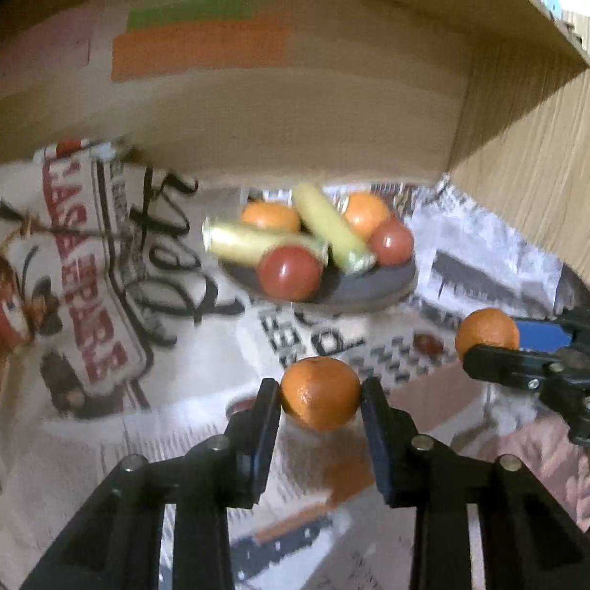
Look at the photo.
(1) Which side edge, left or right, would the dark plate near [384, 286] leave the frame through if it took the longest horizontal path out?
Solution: Left.
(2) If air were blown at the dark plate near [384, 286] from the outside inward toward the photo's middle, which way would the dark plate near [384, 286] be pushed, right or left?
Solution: Left.
